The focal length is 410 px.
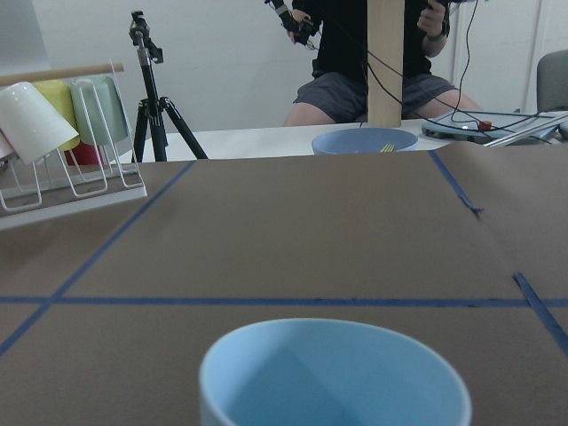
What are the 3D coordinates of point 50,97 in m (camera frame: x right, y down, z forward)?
(-0.308, -0.155, 0.540)

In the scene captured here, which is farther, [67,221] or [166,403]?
[67,221]

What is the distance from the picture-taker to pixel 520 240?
1.363ft

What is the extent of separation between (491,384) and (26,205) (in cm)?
61.6

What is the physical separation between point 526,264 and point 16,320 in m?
0.458

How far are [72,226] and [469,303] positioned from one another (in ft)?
1.621

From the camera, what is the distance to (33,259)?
18.83 inches

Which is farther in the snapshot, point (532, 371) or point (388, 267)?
point (388, 267)

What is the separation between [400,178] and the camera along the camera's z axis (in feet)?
2.055

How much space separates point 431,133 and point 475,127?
4.27 inches

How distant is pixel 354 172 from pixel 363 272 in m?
0.322

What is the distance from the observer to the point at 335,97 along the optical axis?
4.693 ft

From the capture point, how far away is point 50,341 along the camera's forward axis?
13.04 inches

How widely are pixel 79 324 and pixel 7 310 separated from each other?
0.293ft

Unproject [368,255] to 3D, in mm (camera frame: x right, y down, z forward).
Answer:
(85, 40, 416)

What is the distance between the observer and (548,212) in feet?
1.540

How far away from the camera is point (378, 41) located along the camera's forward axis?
45.46 inches

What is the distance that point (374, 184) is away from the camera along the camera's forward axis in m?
0.616

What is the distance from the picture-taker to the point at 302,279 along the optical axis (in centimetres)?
38.6

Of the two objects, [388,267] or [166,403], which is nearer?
[166,403]

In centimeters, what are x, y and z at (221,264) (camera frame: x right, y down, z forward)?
(-6.5, 5.1, 42.7)

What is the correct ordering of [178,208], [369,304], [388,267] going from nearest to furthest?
[369,304] → [388,267] → [178,208]

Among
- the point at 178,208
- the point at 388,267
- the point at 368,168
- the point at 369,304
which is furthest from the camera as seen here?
the point at 368,168
